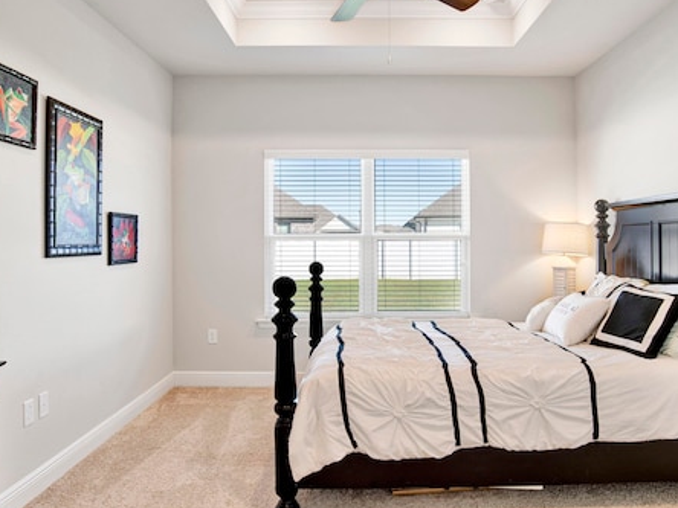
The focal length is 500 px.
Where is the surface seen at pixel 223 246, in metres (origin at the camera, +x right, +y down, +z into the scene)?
(-0.99, -0.07, 4.38)

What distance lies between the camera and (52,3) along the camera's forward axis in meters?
2.69

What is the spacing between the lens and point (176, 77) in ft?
14.2

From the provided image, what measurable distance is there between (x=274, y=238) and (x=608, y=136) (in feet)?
9.30

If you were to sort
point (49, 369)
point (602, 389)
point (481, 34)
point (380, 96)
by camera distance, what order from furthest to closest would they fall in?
point (380, 96) > point (481, 34) > point (49, 369) > point (602, 389)

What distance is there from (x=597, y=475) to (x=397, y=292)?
234 centimetres

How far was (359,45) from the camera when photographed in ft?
11.7

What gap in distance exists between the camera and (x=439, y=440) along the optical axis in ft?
7.36

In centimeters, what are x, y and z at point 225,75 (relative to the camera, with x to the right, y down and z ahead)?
(-97, -154, 429)

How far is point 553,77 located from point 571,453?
3208mm

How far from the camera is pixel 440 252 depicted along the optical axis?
14.5ft

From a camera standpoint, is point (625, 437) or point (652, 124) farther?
point (652, 124)

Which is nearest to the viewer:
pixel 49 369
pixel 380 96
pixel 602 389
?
pixel 602 389

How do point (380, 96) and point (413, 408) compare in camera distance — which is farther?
point (380, 96)

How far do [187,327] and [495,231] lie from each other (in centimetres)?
279

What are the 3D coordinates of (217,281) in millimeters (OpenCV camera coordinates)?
(-1035, 229, 4386)

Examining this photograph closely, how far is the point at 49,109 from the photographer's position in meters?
2.68

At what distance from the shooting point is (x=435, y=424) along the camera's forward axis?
2.24 m

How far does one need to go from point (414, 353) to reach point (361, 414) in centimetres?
46

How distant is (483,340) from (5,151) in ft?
8.57

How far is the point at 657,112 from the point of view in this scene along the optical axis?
9.95 feet

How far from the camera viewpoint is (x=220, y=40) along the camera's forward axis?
11.6 ft
